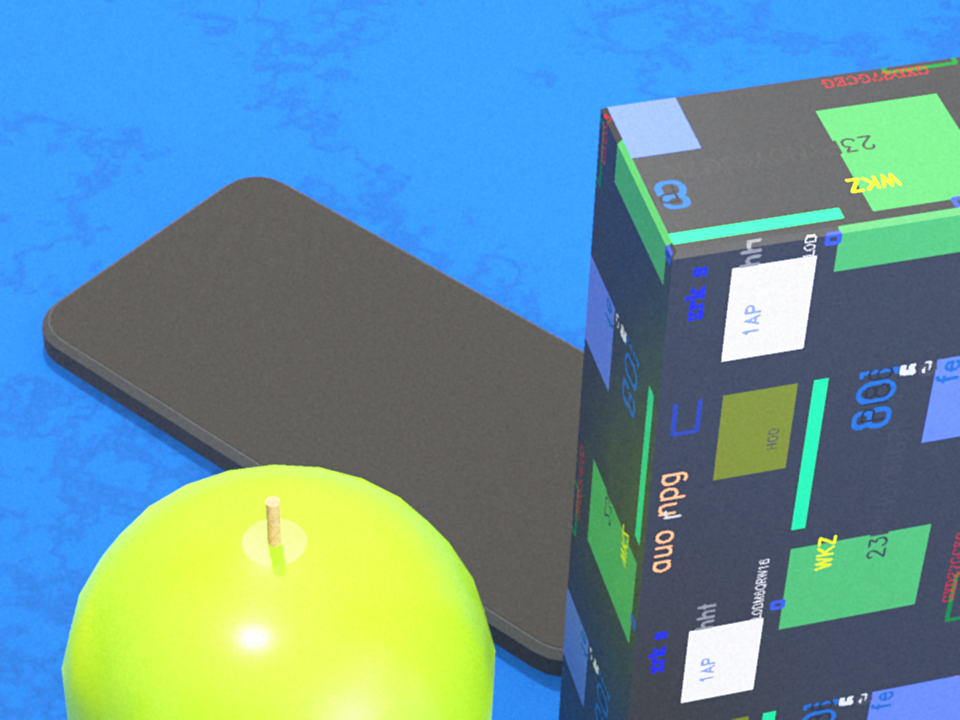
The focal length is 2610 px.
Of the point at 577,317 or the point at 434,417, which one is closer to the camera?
the point at 434,417

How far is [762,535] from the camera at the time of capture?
429 mm

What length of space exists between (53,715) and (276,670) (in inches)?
3.70

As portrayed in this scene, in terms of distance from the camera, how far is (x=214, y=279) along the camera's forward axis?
604 mm

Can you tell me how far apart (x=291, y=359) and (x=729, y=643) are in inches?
6.68

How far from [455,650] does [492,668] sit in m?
0.018

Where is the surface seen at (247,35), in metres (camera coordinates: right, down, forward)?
(-0.061, -0.086, 0.688)

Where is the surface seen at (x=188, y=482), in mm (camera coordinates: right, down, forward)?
(-64, 27, 568)

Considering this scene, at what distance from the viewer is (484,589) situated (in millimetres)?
536

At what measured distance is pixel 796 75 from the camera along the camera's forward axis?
26.81 inches

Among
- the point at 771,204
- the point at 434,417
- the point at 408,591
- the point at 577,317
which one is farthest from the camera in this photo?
the point at 577,317

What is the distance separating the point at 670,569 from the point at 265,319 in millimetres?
189

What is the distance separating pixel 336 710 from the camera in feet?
1.457

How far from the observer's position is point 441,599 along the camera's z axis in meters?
0.462

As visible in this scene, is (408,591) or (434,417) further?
(434,417)

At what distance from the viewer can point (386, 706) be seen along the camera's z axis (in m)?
0.447

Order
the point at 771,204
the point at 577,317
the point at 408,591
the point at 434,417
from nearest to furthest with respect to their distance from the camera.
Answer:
the point at 771,204 → the point at 408,591 → the point at 434,417 → the point at 577,317

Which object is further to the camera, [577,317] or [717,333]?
[577,317]

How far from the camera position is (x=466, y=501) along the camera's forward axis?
554 millimetres

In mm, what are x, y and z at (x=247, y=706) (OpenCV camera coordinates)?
(-39, 59, 442)

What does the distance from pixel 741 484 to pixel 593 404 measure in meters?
0.035

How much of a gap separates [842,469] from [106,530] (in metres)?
0.194

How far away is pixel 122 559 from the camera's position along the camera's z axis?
0.465 metres
